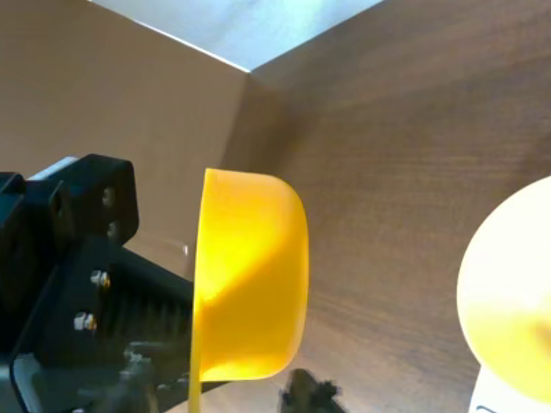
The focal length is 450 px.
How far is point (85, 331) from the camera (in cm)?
13.3
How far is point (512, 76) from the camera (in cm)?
38.5
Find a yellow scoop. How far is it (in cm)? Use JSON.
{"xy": [251, 259], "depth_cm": 11.9}
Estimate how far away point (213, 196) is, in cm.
12.5
